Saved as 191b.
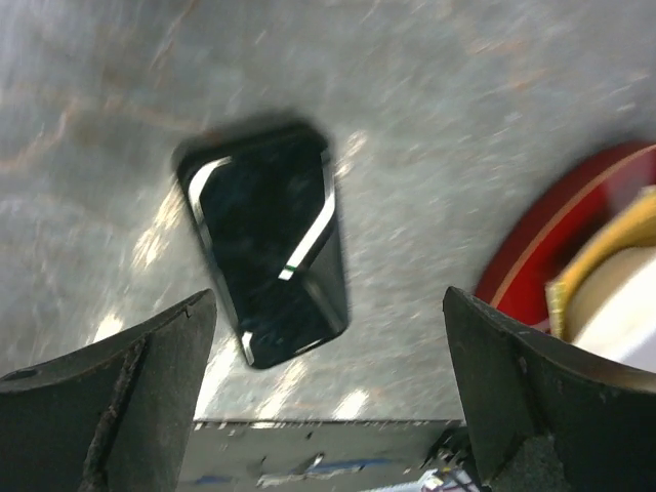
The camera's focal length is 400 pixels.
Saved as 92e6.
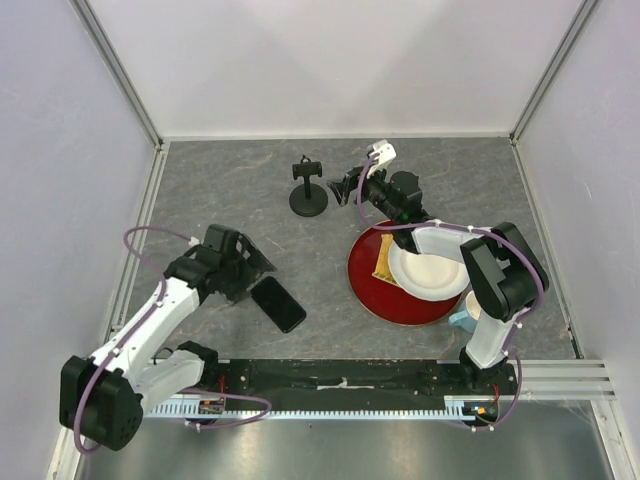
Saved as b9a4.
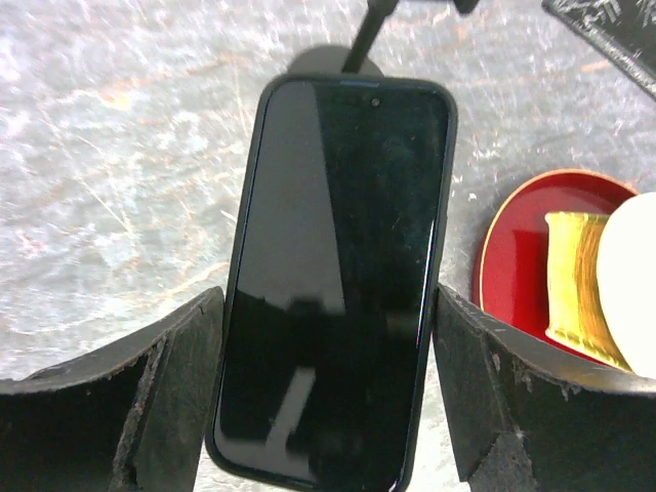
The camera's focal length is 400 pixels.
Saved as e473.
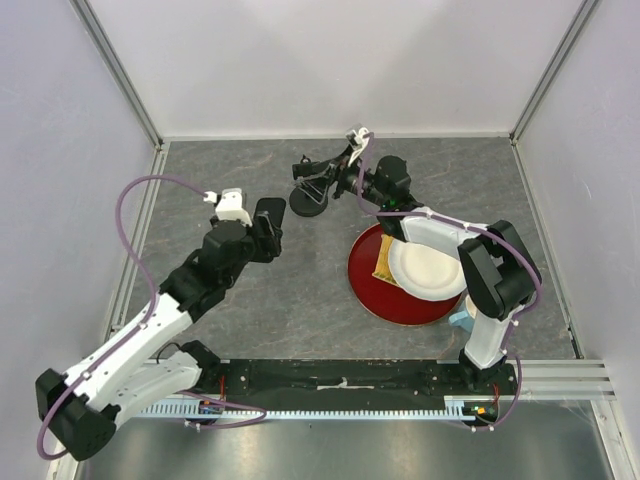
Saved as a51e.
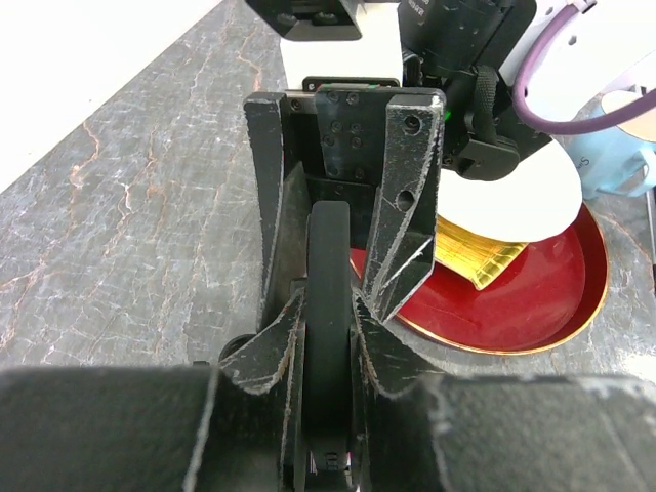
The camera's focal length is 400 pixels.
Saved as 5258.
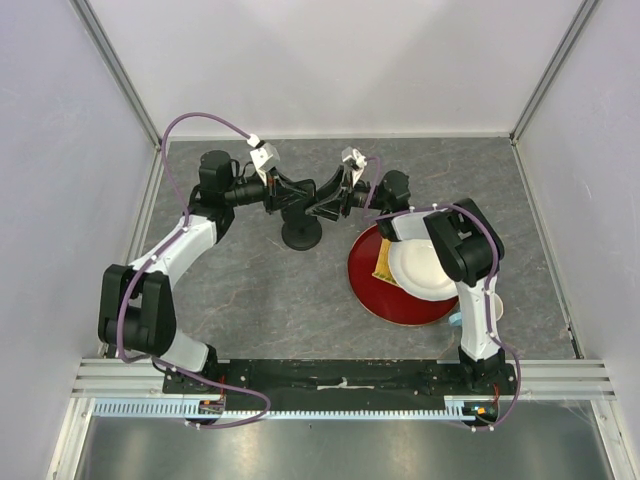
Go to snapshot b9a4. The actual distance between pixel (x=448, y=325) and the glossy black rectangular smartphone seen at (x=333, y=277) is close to 4.2 cm.
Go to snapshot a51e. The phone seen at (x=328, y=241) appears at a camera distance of 12.1 cm.
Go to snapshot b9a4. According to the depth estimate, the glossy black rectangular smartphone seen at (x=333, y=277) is 14.0 cm from the camera.
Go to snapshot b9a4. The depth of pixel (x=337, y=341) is 13.8 cm.
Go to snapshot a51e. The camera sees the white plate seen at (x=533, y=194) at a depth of 44.1 cm.
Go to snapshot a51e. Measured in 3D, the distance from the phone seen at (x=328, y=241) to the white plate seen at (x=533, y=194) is 39.4 cm.
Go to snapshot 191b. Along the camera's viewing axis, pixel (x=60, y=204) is 16.5 cm out.
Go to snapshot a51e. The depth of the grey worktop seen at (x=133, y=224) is 41.8 cm.
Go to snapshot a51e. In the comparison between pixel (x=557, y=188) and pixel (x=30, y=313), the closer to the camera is pixel (x=30, y=313).
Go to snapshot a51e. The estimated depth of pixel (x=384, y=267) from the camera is 18.3 cm.
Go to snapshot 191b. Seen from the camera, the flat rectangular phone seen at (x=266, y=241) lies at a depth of 21.6 cm.
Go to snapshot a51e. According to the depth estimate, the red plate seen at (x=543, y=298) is 41.6 cm from the camera.
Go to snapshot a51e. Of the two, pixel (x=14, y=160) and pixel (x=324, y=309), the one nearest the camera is pixel (x=324, y=309).
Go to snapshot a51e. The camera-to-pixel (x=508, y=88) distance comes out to 24.1 cm.
